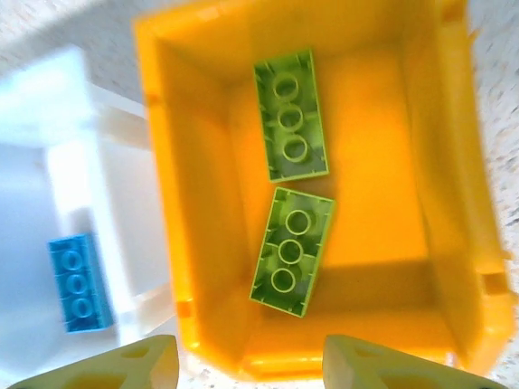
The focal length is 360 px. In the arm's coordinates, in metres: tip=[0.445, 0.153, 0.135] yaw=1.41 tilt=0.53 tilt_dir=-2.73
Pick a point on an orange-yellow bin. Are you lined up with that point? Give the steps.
Orange-yellow bin: pixel (184, 180)
Spot straight below the gripper: (305, 282)
Gap right in the image: about -0.043 m
Gap up in the image: about 0.051 m
Image right, in the arm's axes = (cos(yaw), sin(yaw)) = (cos(1.41), sin(1.41)) = (0.160, 0.987)
Image up, in the arm's axes = (-sin(yaw), cos(yaw)) = (-0.987, 0.160)
Move = gap right * image right + gap up * image up = -0.043 * (0.160, 0.987) + 0.051 * (-0.987, 0.160) = (-0.057, -0.034) m
Goal = tip + move = (0.445, 0.153) + (-0.057, -0.034) = (0.388, 0.119) m
Length of the move = sqrt((-0.057)^2 + (-0.034)^2) = 0.066 m
Lined up (within 0.02 m)? 0.066 >= 0.02, so no
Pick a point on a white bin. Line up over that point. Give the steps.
White bin: pixel (8, 191)
Spot straight below the gripper: (305, 282)
Gap right in the image: about -0.187 m
Gap up in the image: about 0.053 m
Image right, in the arm's axes = (cos(yaw), sin(yaw)) = (cos(1.41), sin(1.41)) = (0.160, 0.987)
Image up, in the arm's axes = (-sin(yaw), cos(yaw)) = (-0.987, 0.160)
Move = gap right * image right + gap up * image up = -0.187 * (0.160, 0.987) + 0.053 * (-0.987, 0.160) = (-0.082, -0.176) m
Goal = tip + move = (0.445, 0.153) + (-0.082, -0.176) = (0.363, -0.023) m
Length of the move = sqrt((-0.082)^2 + (-0.176)^2) = 0.194 m
Lined up already (within 0.02 m)? 0.194 >= 0.02, so no
